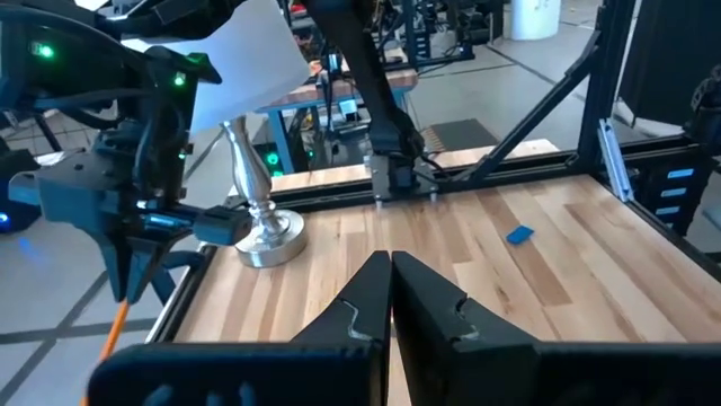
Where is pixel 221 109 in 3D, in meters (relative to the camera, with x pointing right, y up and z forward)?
(-0.162, 0.110, 0.418)

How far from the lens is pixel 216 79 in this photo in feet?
0.96

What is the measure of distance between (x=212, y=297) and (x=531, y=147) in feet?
2.37

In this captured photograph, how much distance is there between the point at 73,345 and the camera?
169.2cm

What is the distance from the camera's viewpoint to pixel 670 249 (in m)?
0.52

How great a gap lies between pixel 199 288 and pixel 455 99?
137.48 inches

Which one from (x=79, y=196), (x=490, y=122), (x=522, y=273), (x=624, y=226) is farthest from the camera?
(x=490, y=122)

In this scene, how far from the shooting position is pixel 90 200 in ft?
0.79

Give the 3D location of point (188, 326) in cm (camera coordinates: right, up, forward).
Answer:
(-25.3, -17.5, 52.8)

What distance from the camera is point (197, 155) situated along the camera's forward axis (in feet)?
11.80

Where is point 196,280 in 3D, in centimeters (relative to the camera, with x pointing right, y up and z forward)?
(-27.4, -12.2, 60.0)

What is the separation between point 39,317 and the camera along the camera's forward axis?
74.46 inches

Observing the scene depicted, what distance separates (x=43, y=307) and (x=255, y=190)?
2.14 meters

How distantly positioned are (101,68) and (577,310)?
0.54 meters

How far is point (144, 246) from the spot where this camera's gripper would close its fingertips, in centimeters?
23.9

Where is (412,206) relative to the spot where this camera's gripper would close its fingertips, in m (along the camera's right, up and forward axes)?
(0.087, 0.017, 0.599)

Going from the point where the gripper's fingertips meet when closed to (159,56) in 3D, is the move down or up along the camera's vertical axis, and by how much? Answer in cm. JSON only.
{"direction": "up", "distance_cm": 12.2}

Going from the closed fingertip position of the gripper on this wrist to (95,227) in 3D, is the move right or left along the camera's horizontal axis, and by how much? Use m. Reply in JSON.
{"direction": "left", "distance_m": 0.193}

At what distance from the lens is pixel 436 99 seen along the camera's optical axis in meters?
3.74

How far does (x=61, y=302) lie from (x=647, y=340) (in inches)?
99.79

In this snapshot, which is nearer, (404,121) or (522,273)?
(522,273)

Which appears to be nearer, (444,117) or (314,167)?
(314,167)

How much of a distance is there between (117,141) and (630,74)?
3398 mm

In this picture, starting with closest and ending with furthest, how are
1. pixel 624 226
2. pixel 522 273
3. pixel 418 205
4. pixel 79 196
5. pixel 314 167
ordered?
pixel 79 196
pixel 522 273
pixel 624 226
pixel 418 205
pixel 314 167

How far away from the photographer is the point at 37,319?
1.88m

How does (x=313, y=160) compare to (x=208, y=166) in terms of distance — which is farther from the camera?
(x=208, y=166)

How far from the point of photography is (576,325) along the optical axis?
43.8 cm
